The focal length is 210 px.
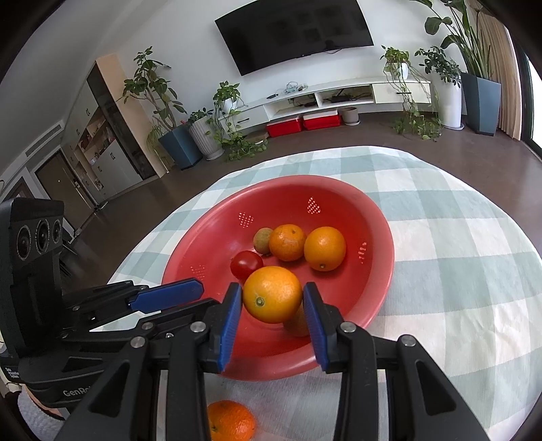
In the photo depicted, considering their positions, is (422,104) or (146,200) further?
(146,200)

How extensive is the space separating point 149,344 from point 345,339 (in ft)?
0.262

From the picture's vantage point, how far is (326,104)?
4.977 feet

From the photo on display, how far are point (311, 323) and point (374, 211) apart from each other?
97 millimetres

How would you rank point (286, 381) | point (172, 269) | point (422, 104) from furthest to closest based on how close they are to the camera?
1. point (422, 104)
2. point (172, 269)
3. point (286, 381)

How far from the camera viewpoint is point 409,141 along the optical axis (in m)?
1.152

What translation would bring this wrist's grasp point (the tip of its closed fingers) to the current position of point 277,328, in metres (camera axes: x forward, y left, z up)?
(0.035, -0.004, -0.042)

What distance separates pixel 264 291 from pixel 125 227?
253.3 centimetres

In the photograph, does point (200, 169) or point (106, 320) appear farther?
point (200, 169)

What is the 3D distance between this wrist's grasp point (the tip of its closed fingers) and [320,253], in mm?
60

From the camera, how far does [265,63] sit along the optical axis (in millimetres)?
1485

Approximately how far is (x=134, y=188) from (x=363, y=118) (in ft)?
12.136

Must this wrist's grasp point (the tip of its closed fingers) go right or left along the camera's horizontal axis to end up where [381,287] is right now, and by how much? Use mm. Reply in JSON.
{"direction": "right", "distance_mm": 60}

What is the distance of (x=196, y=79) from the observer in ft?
5.673

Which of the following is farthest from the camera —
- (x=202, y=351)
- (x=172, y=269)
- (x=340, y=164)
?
(x=340, y=164)

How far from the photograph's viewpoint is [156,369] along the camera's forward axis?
0.206ft

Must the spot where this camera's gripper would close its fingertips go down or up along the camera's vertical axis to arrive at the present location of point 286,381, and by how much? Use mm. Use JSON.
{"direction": "down", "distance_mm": 73}

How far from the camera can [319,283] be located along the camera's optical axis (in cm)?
18.2

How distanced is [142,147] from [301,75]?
2308 millimetres

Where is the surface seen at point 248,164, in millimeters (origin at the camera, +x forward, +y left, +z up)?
(1696, 202, 605)

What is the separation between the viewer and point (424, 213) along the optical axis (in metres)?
0.185

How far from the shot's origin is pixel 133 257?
33.2 centimetres

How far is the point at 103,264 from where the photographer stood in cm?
164.2

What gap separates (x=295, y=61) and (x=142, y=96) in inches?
74.51

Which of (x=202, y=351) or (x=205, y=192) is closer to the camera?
(x=202, y=351)

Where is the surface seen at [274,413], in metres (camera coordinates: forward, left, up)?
(0.110, -0.002, -0.129)

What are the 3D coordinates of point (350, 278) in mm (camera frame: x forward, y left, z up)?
(161, -65, -35)
